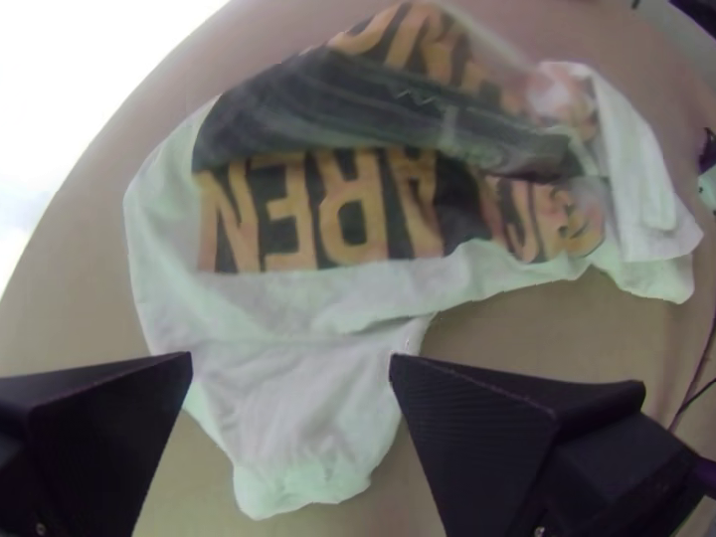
The spot at (268, 23) is how far from the camera? Round it. Spell it out.
Thirty-three centimetres.
Tell me the distance from the viewpoint to the spot at (84, 247). Round it. Spell it out.
Thirty centimetres.
If I'm looking through this camera, how far away is the spot at (491, 266)? Round it. Spell it out.
Twenty-three centimetres.
What's the range from the camera to the spot at (234, 340)? Round it. Spell it out.
Twenty-seven centimetres.
The spot at (181, 56) and the spot at (546, 338): which of them is farther from the lens?
The spot at (181, 56).
What's the distance to the spot at (516, 204) from the camera position? Round it. Spell it out.
Twenty-three centimetres.
